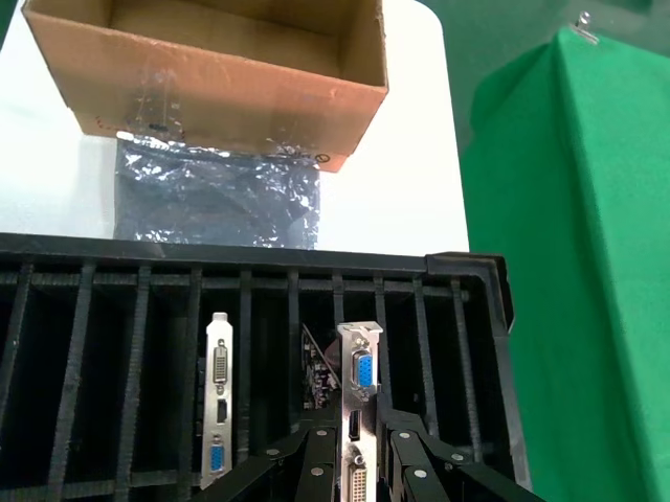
Q1. Please determine how far apart the spot at pixel <197, 75> and the spot at pixel <19, 136> are.
[A] 22.7 cm [B] 33.3 cm
A1. [A] 22.7 cm

Q2. Please determine how far apart the spot at pixel <159, 480> and the spot at pixel <609, 275> are.
[A] 146.0 cm [B] 69.8 cm [C] 33.3 cm [D] 15.9 cm
A2. [B] 69.8 cm

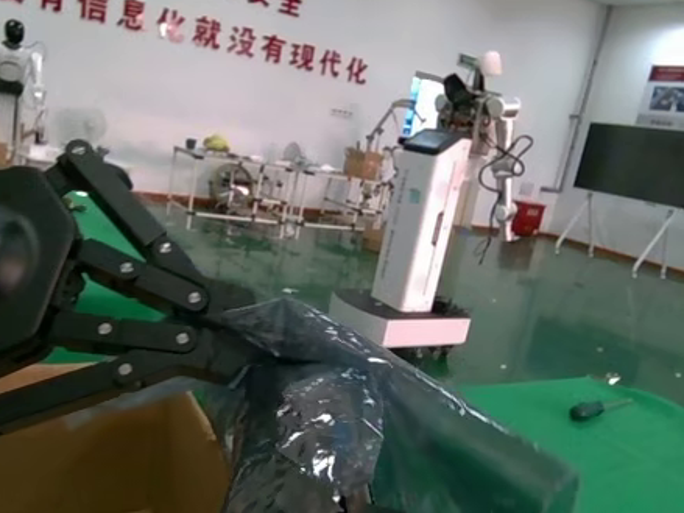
Q3. Please determine how far apart the spot at pixel <28, 67> and the spot at pixel <560, 176> are.
[A] 249.4 cm [B] 399.3 cm [C] 639.2 cm [D] 1023.2 cm
A3. [C] 639.2 cm

Q4. Please determine how far apart the spot at pixel <103, 3> and the spot at pixel <282, 103> are.
[A] 185.3 cm [B] 647.6 cm [C] 99.1 cm [D] 346.4 cm
A4. [A] 185.3 cm

